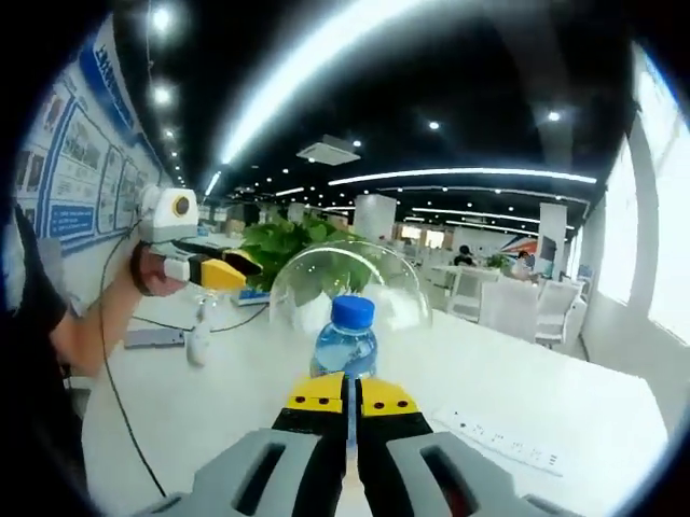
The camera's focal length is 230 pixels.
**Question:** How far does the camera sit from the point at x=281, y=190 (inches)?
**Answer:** 205.2 inches

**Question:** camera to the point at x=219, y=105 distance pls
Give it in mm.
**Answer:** 2276 millimetres

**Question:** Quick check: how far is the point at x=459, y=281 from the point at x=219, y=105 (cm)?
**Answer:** 390.5 centimetres

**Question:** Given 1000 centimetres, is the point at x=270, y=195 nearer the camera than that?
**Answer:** Yep

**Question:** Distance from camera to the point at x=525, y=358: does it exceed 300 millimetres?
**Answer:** Yep

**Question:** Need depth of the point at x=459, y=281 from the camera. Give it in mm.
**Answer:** 1990 millimetres

